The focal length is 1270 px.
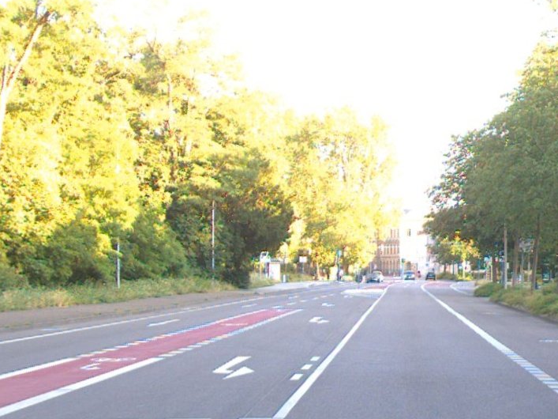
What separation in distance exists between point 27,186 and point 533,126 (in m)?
24.8

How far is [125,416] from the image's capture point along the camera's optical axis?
13.9m

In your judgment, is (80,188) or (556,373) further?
(80,188)

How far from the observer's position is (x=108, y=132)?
63926mm

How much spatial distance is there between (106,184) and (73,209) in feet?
10.4

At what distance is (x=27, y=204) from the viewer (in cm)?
5779

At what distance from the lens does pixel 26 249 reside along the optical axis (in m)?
56.8

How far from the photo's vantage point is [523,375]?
1912 cm

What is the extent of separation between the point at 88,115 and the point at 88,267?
12.5m

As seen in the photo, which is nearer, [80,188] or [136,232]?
[80,188]

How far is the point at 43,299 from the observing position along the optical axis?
53.1m

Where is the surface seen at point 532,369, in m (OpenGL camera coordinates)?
(4.08, -2.46, -20.25)

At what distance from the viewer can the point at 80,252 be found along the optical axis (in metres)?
62.0

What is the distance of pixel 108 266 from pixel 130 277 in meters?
12.9

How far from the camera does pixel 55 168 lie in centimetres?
5975

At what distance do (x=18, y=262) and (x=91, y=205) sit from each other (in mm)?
8873

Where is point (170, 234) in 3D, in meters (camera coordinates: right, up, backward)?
(-6.46, -1.43, -78.14)

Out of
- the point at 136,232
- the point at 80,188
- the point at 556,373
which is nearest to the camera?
the point at 556,373

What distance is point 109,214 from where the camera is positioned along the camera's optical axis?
212ft

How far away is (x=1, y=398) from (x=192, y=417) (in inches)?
146

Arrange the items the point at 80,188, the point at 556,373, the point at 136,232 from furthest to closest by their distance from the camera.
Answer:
the point at 136,232 > the point at 80,188 > the point at 556,373

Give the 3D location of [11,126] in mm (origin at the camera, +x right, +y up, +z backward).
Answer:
(-11975, 3504, -59870)
